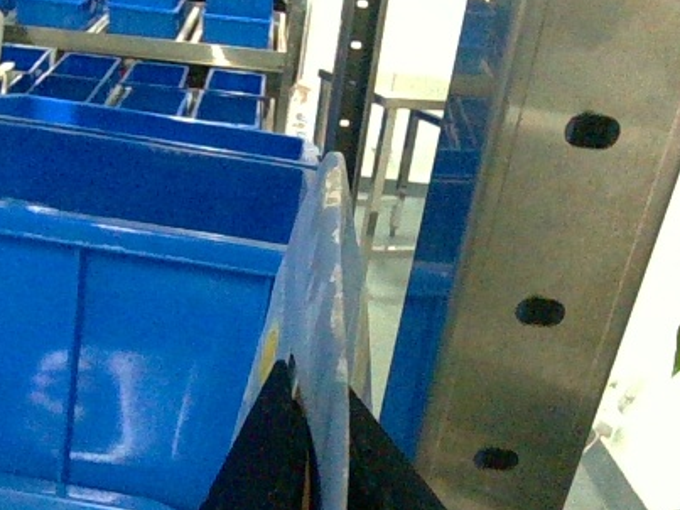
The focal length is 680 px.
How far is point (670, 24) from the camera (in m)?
0.16
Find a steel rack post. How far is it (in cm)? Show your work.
Pixel: (572, 193)
Edge pixels: (484, 157), (667, 204)
Size in pixels = √((667 − 484)² + (204 − 157)²) = 189 px
Actual size ≈ 4.9 cm
Distance from the camera = focal length × actual size ÷ size in pixels = 680 × 4.9 ÷ 189 = 17.6 cm
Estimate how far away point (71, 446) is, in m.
0.38
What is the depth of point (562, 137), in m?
0.16
